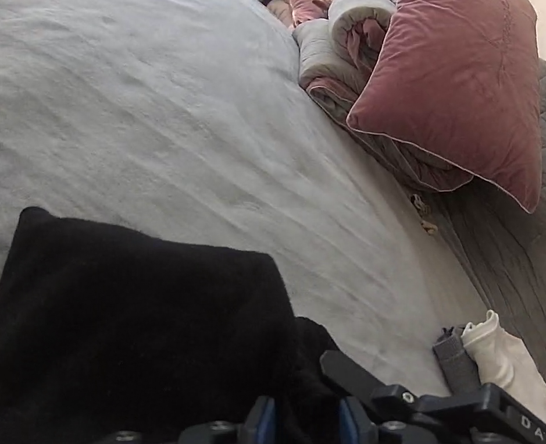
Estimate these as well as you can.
1. Which is closer to where the photo was taken from, the surface at (192, 127) or the surface at (532, 142)?
A: the surface at (532, 142) B: the surface at (192, 127)
B: the surface at (192, 127)
2. Which one's further back, the surface at (153, 38) or the surface at (18, 230)?
A: the surface at (18, 230) B: the surface at (153, 38)
B: the surface at (153, 38)
3. Looking at this photo, would you say the surface at (493, 205) is nearer to the camera than the surface at (20, 411)?
A: No B: Yes
A: No
4. Please determine how far apart the surface at (20, 411) and the surface at (153, 38) are.
A: 45 centimetres B: 13 centimetres C: 83 centimetres D: 24 centimetres
A: 45 centimetres
5. How far is the surface at (67, 28) from where the picture was taken?
A: 33 centimetres B: 52 centimetres
A: 33 centimetres
